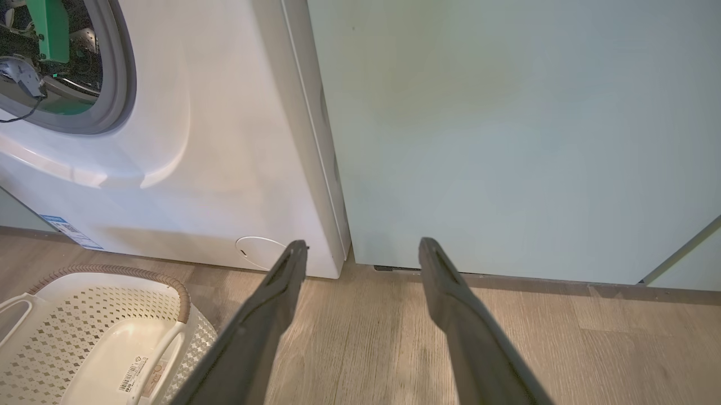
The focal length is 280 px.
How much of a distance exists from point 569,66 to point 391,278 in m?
0.411

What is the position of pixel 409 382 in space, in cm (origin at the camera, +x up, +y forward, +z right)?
(-25.9, 39.2, 7.1)

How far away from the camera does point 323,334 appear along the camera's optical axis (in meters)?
0.450

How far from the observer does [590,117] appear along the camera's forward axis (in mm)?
213

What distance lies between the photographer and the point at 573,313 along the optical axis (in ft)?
1.460

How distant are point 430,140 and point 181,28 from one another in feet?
0.722

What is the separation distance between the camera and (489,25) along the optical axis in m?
0.177

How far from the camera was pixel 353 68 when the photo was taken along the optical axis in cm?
21.0

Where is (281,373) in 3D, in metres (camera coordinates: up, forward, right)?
(-0.260, 0.415, -0.120)

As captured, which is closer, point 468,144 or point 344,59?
point 344,59

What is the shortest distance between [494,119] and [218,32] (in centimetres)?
22.7

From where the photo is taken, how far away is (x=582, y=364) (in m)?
0.392

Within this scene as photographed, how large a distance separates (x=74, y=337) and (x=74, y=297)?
0.236 feet

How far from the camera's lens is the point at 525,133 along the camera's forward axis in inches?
9.13

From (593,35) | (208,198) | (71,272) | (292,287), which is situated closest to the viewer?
(292,287)

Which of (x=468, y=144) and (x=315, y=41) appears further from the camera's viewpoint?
(x=468, y=144)

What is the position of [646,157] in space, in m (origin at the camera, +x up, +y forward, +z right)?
(0.042, 0.230, 0.255)

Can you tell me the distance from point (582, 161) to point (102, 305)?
0.711 meters

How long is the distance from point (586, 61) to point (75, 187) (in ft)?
2.088

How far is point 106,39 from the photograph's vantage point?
0.233 meters

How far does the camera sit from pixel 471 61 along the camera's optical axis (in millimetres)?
195

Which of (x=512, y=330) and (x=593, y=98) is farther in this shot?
(x=512, y=330)

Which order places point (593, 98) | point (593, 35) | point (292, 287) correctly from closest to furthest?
point (292, 287) < point (593, 35) < point (593, 98)
